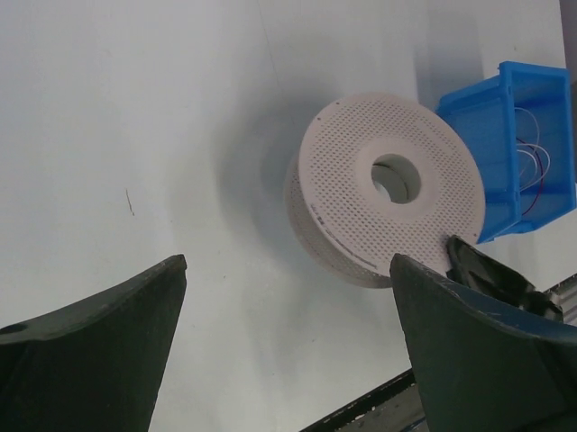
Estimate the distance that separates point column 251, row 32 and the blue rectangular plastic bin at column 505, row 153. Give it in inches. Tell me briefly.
Looks like 13.8 inches.
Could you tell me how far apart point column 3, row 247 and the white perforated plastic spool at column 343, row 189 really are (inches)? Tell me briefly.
About 11.7 inches.
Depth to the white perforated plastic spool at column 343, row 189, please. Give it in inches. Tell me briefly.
12.8 inches, roughly.
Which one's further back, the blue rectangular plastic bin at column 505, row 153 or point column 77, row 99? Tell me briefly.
The blue rectangular plastic bin at column 505, row 153 is the farther one.
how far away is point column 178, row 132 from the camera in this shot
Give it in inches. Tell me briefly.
14.2 inches.
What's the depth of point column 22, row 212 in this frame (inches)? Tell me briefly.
Maybe 11.8 inches.
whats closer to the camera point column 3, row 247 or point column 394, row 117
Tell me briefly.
Point column 3, row 247 is closest.
